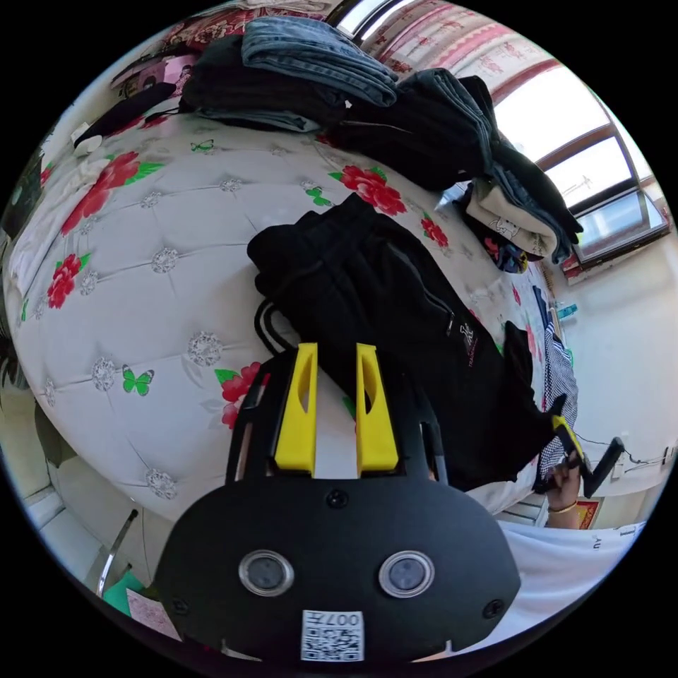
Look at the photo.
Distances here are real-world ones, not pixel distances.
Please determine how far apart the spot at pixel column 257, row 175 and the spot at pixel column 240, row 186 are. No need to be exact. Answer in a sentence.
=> The distance separating the spot at pixel column 257, row 175 and the spot at pixel column 240, row 186 is roughly 51 millimetres.
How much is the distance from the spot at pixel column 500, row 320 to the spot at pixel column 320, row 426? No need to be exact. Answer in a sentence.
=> As the crow flies, the spot at pixel column 500, row 320 to the spot at pixel column 320, row 426 is 685 millimetres.
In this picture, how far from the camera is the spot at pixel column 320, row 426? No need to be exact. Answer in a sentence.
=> The spot at pixel column 320, row 426 lies at roughly 256 millimetres from the camera.
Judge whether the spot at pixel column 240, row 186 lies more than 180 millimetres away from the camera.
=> yes
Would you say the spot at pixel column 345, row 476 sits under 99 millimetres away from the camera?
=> no
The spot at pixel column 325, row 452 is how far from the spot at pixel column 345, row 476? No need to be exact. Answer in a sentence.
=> The spot at pixel column 345, row 476 and the spot at pixel column 325, row 452 sit about 45 millimetres from each other.
